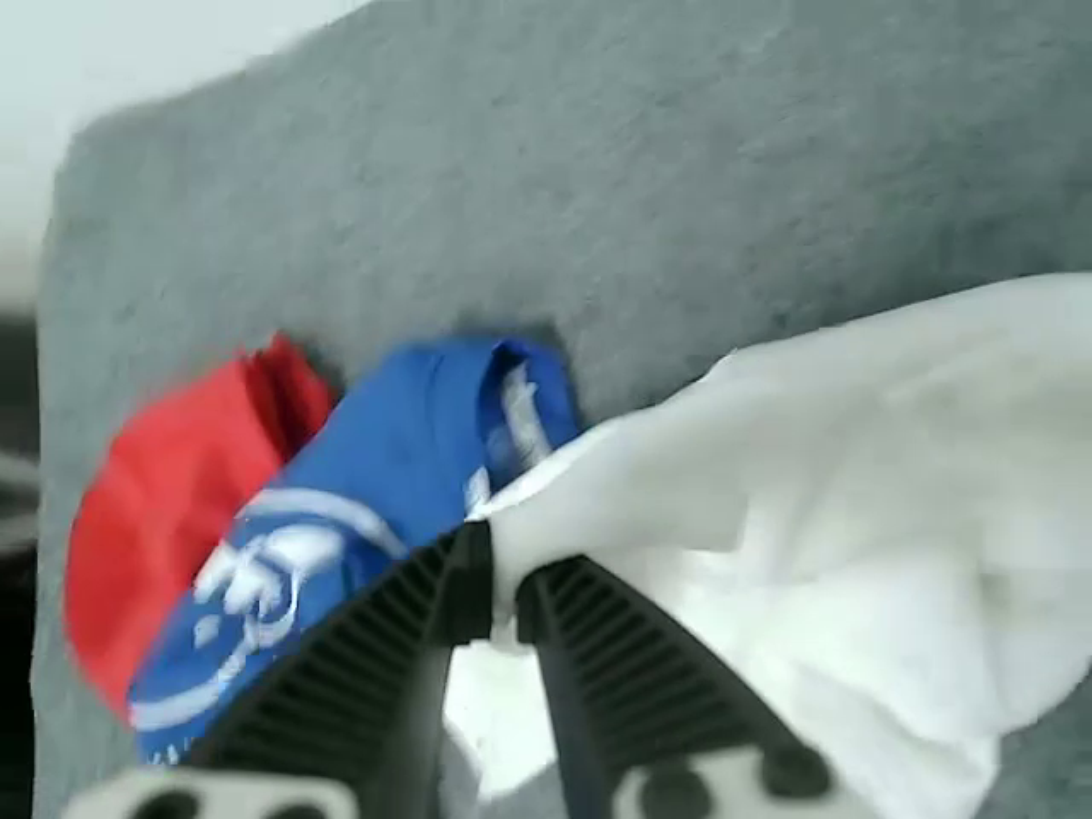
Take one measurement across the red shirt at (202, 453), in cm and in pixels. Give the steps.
Real span ≈ 17.0 cm
Endpoints: (74, 648), (282, 334)
Span in pixels = √((282 − 74)² + (648 − 334)²) = 377 px
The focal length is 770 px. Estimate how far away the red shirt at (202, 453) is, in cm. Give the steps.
Distance = focal length × real span / span in pixels = 770 × 17.0 / 377 = 34.7 cm
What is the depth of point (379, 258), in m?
0.376
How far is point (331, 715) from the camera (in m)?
0.087
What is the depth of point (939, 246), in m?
0.271
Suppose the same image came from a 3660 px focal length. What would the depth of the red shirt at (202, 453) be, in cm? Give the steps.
Distance = focal length × real span / span in pixels = 3660 × 17.0 / 377 = 165.0 cm
